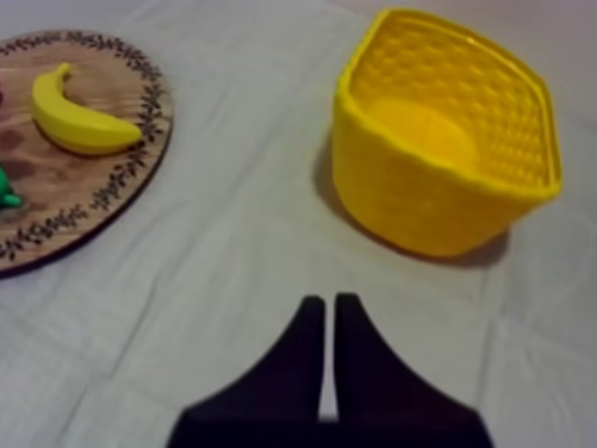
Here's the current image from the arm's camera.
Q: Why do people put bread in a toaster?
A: They do it to make the bread warm, brown and crisp.
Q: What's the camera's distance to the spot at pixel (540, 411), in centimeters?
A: 30.0 cm.
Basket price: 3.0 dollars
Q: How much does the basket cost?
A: 3.0 dollars
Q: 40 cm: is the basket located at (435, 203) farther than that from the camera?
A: No.
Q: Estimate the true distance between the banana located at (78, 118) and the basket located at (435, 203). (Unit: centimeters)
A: 28.0 cm.
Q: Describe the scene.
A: A dark gripper points at a surface covered with a pale, wrinkled cloth. A yellow basket sits at the upper right, and a round wooden board with a leafy border is at the left. On the board are a banana and parts of a green object and a reddish object, cut off by the photo's edge.
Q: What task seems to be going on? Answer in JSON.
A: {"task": "moving items between the wooden board and the yellow basket"}
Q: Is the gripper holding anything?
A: No, it's empty.
